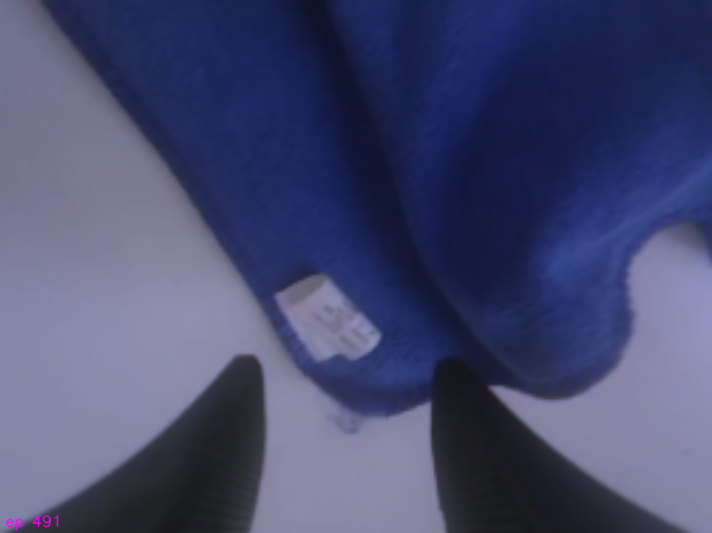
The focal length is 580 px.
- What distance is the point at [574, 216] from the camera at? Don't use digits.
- Twelve centimetres
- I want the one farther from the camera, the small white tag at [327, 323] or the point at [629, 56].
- The small white tag at [327, 323]
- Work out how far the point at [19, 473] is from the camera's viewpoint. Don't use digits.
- Nineteen centimetres
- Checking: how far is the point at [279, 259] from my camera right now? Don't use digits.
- Sixteen centimetres
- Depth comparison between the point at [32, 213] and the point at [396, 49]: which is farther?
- The point at [32, 213]
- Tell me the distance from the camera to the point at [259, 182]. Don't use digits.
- Fifteen centimetres
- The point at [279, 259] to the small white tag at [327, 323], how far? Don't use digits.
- Two centimetres
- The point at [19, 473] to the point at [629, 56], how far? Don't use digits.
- Twenty-one centimetres
